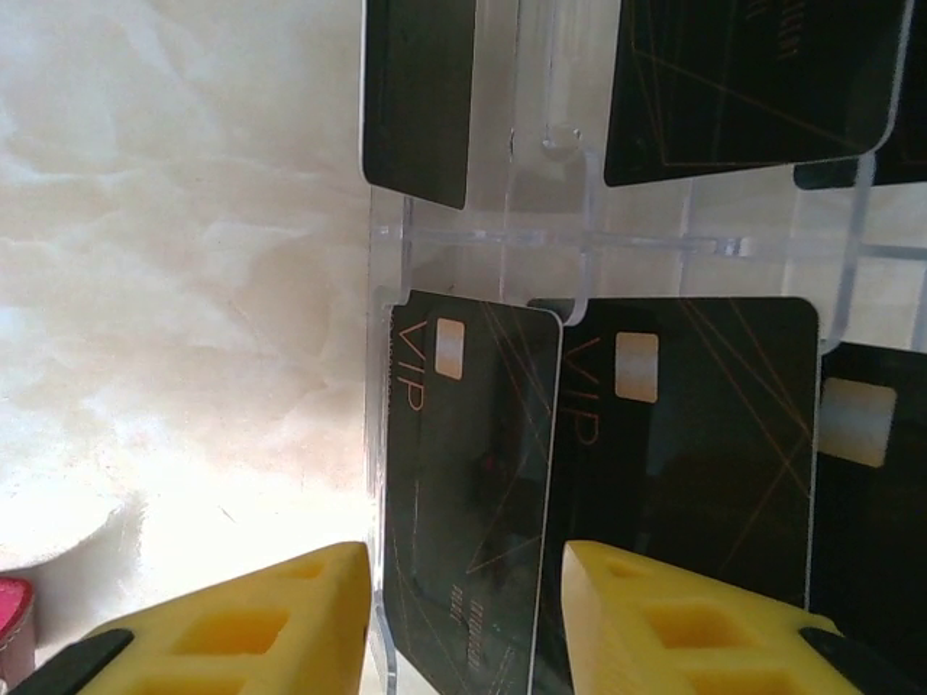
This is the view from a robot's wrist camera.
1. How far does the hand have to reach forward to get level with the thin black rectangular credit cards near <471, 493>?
1.5cm.
